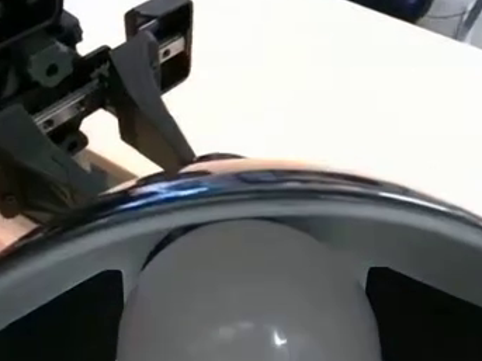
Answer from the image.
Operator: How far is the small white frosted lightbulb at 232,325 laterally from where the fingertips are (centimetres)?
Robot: Left by 0.5 centimetres
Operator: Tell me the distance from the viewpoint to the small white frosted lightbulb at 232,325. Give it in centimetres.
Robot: Approximately 9.3 centimetres
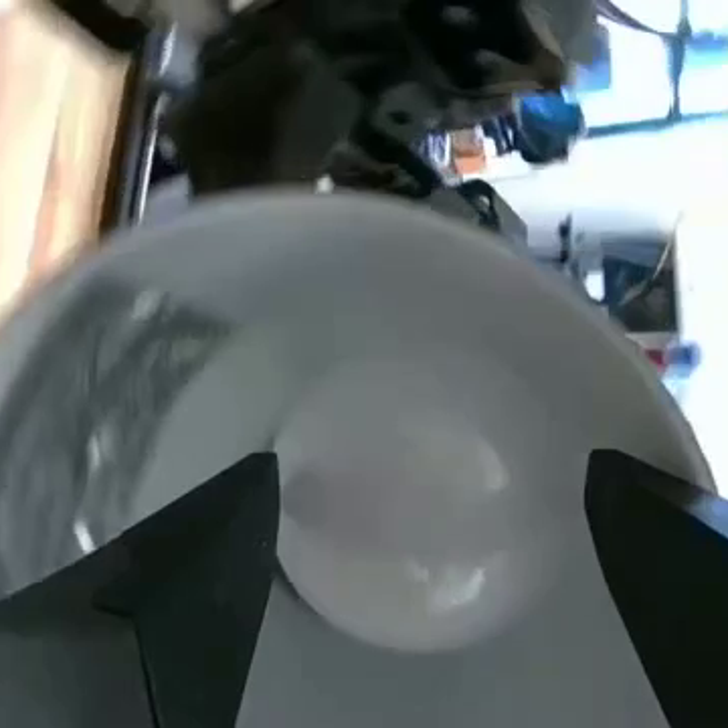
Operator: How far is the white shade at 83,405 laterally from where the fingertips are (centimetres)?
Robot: Left by 6.3 centimetres
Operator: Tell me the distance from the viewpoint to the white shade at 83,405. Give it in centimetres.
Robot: Approximately 11.7 centimetres
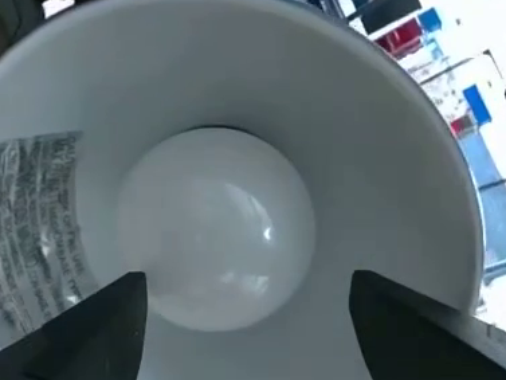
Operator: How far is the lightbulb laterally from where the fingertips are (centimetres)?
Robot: Left by 0.9 centimetres
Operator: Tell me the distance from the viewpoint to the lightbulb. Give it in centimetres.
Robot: Approximately 13.7 centimetres
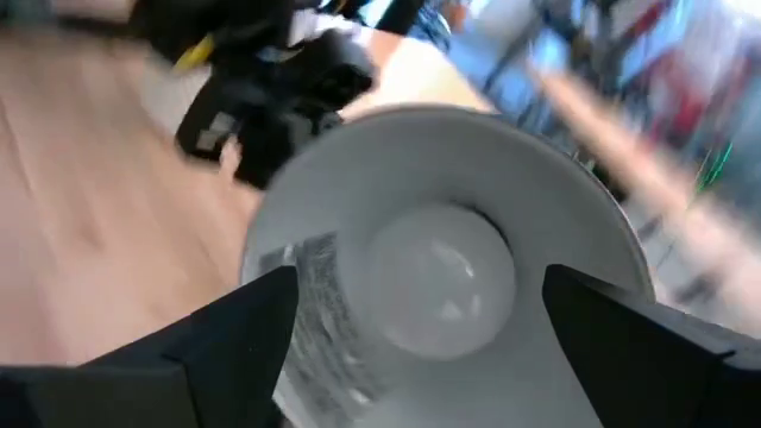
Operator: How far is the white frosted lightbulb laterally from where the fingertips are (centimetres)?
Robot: Right by 1.4 centimetres
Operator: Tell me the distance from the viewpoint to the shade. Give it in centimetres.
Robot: Approximately 16.0 centimetres
